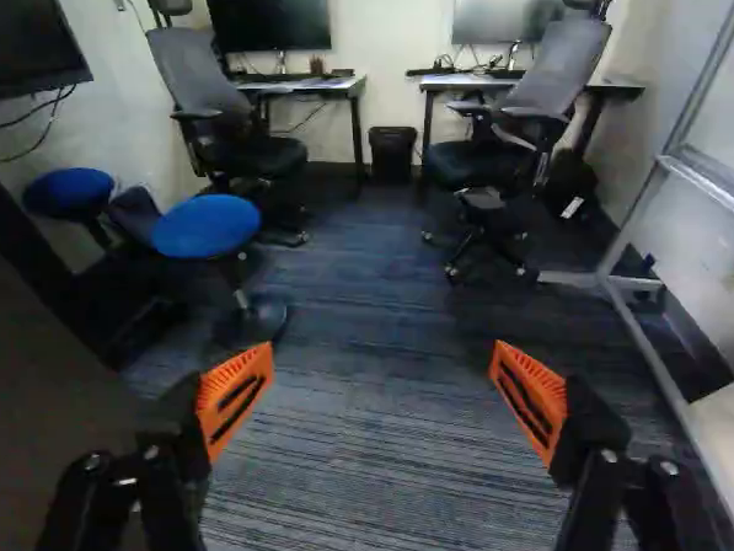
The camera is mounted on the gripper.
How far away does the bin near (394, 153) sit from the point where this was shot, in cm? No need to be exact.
around 226 cm
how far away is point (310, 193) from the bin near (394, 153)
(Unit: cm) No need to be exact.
around 73 cm
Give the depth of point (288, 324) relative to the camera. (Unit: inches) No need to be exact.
around 52 in
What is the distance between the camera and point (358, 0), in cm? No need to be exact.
around 191 cm
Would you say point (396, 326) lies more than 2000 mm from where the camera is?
no
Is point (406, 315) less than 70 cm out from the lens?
no
